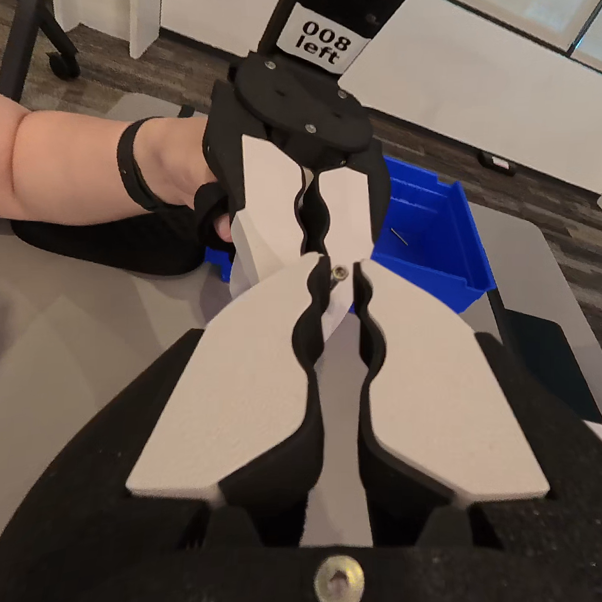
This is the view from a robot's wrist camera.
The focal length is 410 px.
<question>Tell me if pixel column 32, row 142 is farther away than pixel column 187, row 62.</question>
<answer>nope</answer>
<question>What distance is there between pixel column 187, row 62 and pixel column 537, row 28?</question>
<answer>~213.6 centimetres</answer>
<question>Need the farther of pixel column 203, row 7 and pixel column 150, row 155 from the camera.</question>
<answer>pixel column 203, row 7</answer>
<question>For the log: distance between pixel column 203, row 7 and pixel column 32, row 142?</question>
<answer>~266.6 centimetres</answer>
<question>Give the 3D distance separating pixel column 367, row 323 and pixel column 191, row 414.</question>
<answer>~4.3 centimetres</answer>
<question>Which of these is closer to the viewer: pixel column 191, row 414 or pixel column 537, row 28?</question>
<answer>pixel column 191, row 414</answer>
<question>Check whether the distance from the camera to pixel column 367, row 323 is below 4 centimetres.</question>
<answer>nope</answer>
